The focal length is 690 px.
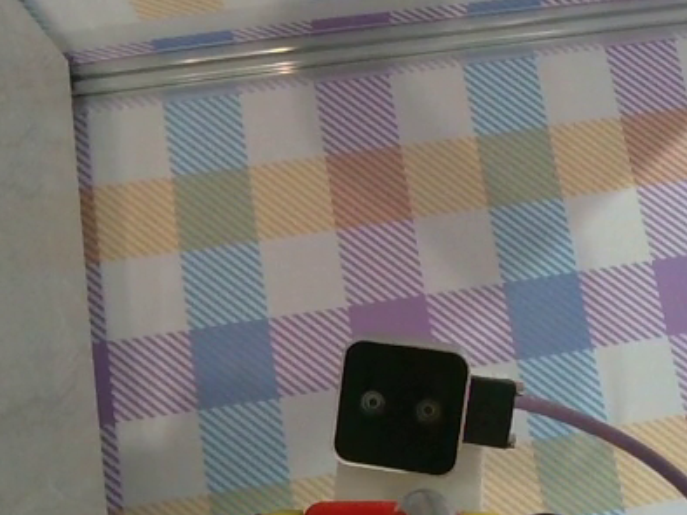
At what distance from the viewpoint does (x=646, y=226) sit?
778mm

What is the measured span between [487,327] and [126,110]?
1.576 feet

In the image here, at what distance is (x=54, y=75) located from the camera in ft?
2.218

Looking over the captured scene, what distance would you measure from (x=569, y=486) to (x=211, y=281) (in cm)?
45.1

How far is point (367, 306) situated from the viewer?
2.501ft

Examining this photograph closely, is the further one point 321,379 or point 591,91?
point 591,91

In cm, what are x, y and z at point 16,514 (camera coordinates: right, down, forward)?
(-22.1, 17.4, 46.3)

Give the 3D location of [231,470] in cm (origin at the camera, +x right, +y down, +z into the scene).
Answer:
(-11.9, 22.6, 72.3)

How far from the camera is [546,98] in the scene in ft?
2.668

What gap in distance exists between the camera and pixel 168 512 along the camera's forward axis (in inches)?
28.07

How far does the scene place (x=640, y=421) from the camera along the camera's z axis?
0.731 m

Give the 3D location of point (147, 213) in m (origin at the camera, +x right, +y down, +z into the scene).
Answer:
(-0.219, -0.048, 0.784)

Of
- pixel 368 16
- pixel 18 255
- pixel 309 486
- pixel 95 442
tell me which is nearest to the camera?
pixel 18 255

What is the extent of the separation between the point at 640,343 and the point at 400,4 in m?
0.461

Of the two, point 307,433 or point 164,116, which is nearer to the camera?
point 307,433

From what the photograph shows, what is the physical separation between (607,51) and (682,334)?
349mm

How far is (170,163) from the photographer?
79.6 centimetres

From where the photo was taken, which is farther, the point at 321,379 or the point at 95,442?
the point at 321,379

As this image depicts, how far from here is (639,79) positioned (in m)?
0.817

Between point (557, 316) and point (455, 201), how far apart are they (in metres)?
0.174

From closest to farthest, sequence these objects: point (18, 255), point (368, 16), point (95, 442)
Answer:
point (18, 255)
point (95, 442)
point (368, 16)

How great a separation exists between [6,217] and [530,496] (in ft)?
1.872

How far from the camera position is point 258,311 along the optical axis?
0.761 metres
